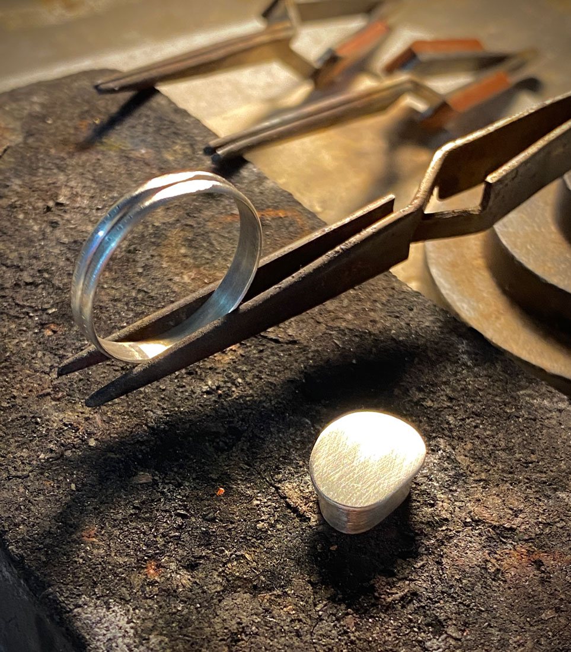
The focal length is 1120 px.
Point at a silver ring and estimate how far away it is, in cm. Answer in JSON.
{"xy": [124, 225], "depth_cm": 11.7}
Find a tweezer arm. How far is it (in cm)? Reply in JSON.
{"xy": [258, 285], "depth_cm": 13.6}
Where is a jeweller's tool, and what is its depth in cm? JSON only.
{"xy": [374, 104], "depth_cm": 19.3}
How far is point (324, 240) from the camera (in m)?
0.138
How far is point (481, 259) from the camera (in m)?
0.176
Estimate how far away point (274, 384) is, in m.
0.136
